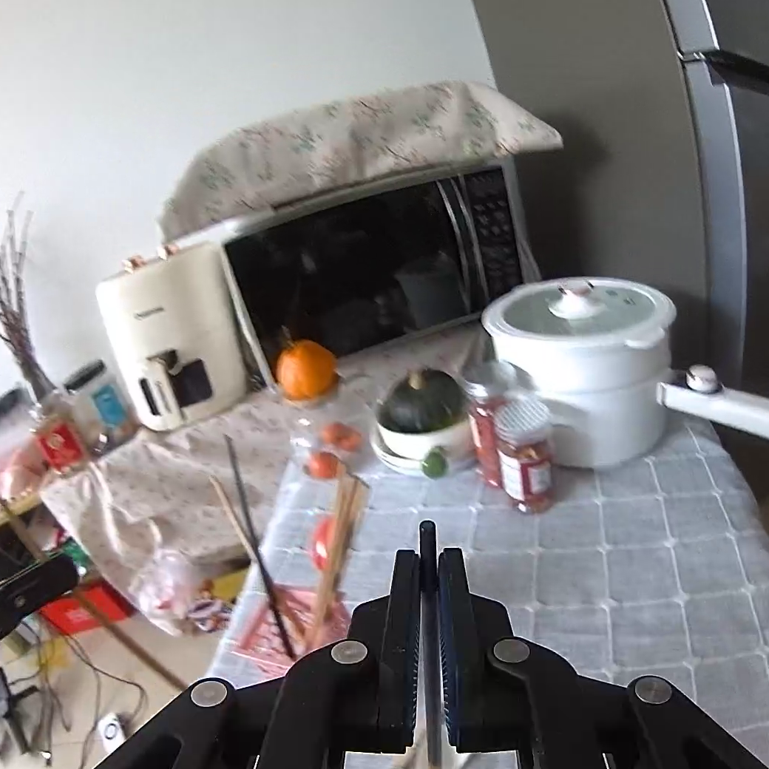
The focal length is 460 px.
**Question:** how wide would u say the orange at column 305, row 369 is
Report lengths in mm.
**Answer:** It's about 82 mm across.

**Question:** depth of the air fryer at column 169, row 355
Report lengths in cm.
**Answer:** The camera is 63.9 cm from the air fryer at column 169, row 355.

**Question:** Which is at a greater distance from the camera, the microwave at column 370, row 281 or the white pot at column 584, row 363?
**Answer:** The microwave is farther.

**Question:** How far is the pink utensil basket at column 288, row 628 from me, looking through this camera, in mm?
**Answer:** 356 mm from the camera.

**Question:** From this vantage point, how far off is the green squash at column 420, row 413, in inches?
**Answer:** 22.6 in, roughly.

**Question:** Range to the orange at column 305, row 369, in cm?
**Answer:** Close to 55.9 cm.

